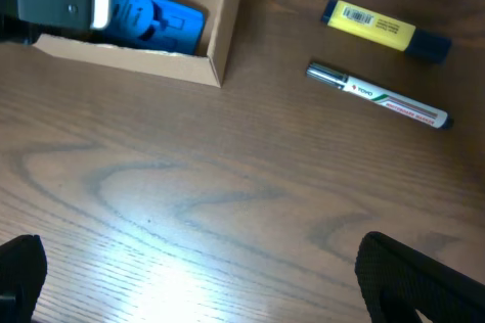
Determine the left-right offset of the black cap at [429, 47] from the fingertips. right by 210 mm
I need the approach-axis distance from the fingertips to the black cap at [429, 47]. about 238 mm
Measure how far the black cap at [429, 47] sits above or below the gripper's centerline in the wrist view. up by 21 mm
